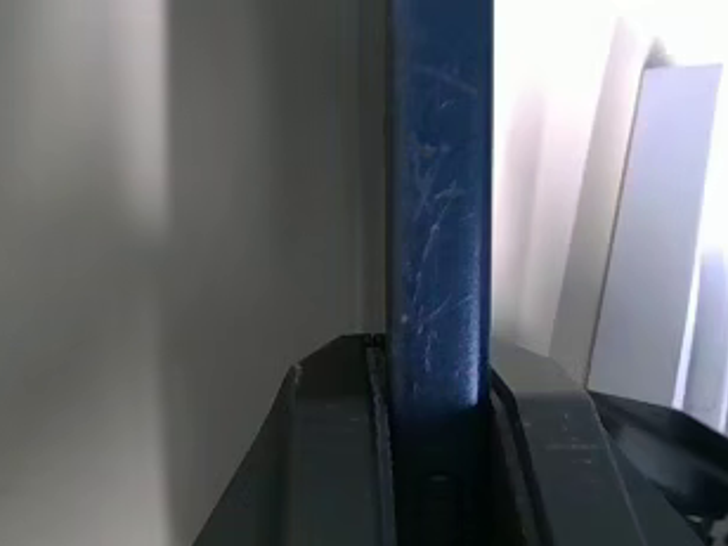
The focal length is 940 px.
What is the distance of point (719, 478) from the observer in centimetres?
16.7

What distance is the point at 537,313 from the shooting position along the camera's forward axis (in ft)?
0.64

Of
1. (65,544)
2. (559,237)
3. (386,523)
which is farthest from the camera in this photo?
(559,237)

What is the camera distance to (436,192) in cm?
7.8

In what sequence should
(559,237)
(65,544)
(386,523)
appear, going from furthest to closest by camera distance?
1. (559,237)
2. (65,544)
3. (386,523)

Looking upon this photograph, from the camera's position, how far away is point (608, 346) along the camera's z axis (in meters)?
0.22

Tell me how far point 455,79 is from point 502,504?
0.116ft

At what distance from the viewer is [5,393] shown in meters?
0.09

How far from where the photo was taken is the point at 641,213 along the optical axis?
22.5cm

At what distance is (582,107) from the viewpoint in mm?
201

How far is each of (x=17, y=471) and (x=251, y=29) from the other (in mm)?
59

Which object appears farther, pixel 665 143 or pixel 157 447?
pixel 665 143

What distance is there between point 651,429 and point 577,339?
46 millimetres

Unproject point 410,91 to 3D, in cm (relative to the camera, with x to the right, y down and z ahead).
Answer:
(0.4, -1.5, 7.8)

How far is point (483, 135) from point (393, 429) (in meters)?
0.03

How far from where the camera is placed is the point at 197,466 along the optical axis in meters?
0.11

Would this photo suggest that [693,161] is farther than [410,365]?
Yes

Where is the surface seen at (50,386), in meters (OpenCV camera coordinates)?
(-0.033, 0.012, 0.094)

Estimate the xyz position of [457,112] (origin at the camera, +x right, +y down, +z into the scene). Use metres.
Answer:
(0.008, -0.014, 0.079)

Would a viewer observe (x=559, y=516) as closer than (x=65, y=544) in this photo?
Yes

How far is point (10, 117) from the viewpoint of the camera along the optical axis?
89 millimetres

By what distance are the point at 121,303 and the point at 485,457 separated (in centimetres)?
4.5
